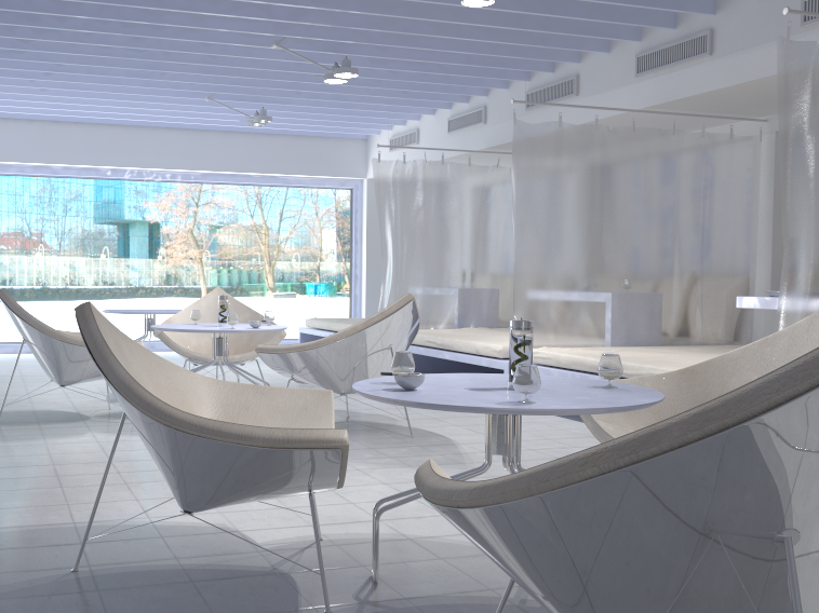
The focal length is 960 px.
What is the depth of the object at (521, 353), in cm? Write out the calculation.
Edges: (516, 318), (512, 388)
True span: about 19.0 cm
Span in pixels = sqrt((516 - 512)^2 + (388 - 318)^2) = 70 px
Depth = focal length * true span / span in pixels = 960 * 19.0 / 70 = 260.6 cm
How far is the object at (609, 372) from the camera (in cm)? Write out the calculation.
Edges: (610, 353), (610, 386)
True span: about 9.3 cm
Span in pixels = 386 - 353 = 33 px
Depth = focal length * true span / span in pixels = 960 * 9.3 / 33 = 270.5 cm
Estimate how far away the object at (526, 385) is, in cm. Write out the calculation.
Edges: (526, 363), (526, 402)
True span: about 9.5 cm
Span in pixels = 402 - 363 = 39 px
Depth = focal length * true span / span in pixels = 960 * 9.5 / 39 = 233.8 cm
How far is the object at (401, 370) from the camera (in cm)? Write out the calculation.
Edges: (402, 351), (402, 385)
True span: about 9.7 cm
Span in pixels = 385 - 351 = 34 px
Depth = focal length * true span / span in pixels = 960 * 9.7 / 34 = 273.9 cm
